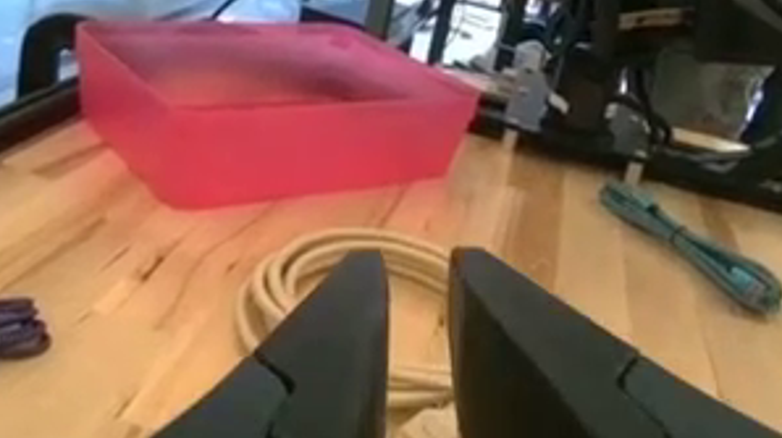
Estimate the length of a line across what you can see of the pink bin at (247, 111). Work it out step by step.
Physical size ≈ 27.0 cm
Edges: (87, 115), (471, 115)
Size in the image = 471 - 87 = 384 px
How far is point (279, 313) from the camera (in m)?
0.425
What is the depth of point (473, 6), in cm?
321.0
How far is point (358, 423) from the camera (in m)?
0.065
